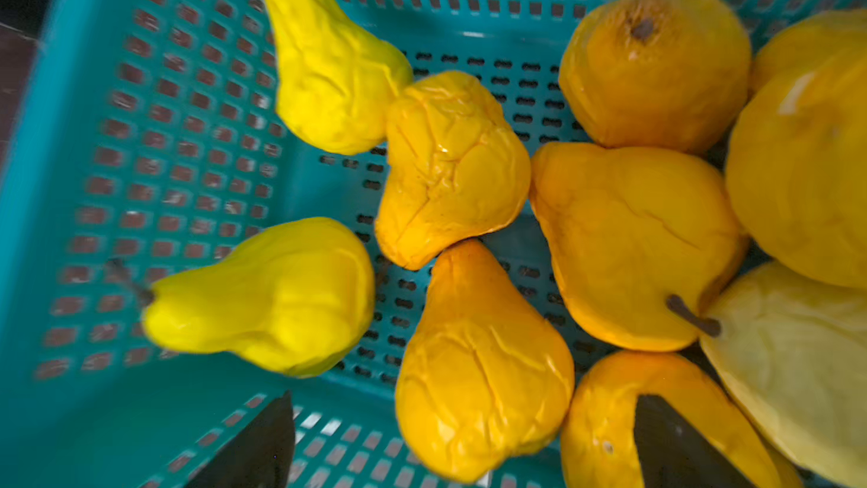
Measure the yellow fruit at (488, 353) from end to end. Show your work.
Actual size ≈ 6.3 cm
Opposite edges: (400, 428), (537, 312)
Size in pixels = sqrt((537 - 400)^2 + (428 - 312)^2) = 180 px
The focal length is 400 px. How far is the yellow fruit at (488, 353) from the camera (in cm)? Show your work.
Distance = focal length * actual size / size in pixels = 400 * 6.3 / 180 = 14.0 cm
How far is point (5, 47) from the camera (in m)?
0.30
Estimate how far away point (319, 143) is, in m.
0.18
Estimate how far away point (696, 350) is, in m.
0.15
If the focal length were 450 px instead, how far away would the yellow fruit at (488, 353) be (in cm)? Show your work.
Distance = focal length * actual size / size in pixels = 450 * 6.3 / 180 = 15.8 cm
